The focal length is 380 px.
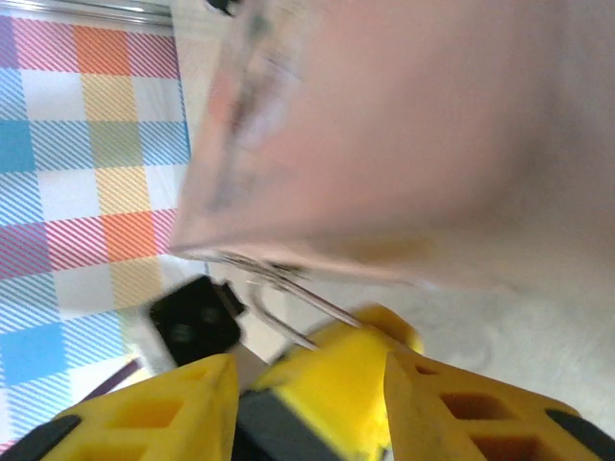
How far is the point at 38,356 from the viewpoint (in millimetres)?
630

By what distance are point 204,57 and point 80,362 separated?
22.01 inches

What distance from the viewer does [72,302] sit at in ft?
2.159

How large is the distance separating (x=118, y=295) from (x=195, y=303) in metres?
0.591

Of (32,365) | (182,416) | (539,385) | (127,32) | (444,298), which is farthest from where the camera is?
(127,32)

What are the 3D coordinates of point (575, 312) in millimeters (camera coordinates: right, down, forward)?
(127, 38, 175)

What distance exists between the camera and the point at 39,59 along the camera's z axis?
65.1 centimetres

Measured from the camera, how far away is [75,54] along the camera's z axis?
2.225ft

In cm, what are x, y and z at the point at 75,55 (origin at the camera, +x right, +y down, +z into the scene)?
(-41.3, -32.1, 67.8)

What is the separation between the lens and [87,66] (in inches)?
27.05

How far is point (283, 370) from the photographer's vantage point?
0.135m

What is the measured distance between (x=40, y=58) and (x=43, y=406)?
1.964 ft

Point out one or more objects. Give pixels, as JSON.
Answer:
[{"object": "shackle", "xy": [280, 312]}]

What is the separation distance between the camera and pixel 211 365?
0.271ft

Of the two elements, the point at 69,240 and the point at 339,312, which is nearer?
the point at 339,312

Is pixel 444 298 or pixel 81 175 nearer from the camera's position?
pixel 444 298

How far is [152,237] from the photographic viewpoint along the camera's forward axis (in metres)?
0.729

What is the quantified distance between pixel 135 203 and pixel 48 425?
0.715m
